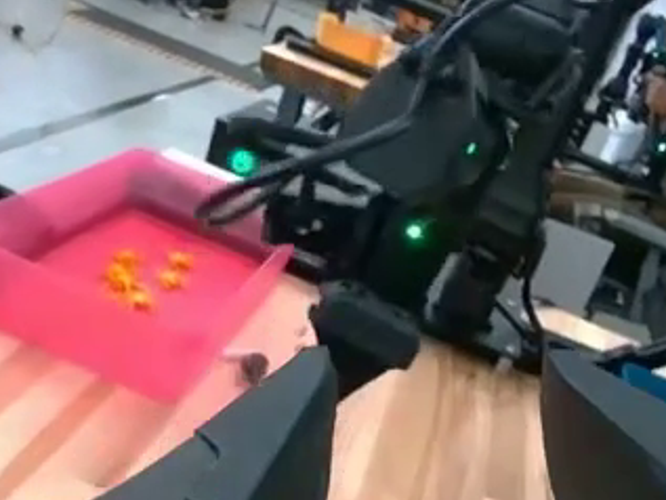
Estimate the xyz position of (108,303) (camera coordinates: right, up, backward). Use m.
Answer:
(-0.144, -0.035, -0.450)

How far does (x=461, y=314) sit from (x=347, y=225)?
30.4 centimetres

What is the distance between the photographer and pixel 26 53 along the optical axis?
12.586ft

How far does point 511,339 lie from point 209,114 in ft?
11.405

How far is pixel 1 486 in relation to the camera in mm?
381

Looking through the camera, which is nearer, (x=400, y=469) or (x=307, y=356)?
(x=307, y=356)

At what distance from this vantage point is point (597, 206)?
1817mm

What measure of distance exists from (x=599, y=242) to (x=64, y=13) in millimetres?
4384

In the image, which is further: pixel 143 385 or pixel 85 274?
pixel 85 274

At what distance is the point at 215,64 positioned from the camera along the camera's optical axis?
4835 mm

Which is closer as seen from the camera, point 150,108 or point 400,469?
point 400,469

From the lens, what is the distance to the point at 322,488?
94 mm

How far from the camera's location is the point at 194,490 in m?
0.062

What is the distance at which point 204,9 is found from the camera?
5961 millimetres

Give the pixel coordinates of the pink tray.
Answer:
[116, 282]

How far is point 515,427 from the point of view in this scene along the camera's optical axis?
579 mm

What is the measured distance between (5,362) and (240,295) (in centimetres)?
16.3

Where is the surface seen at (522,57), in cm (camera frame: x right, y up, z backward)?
(10.5, 10.6, -37.2)
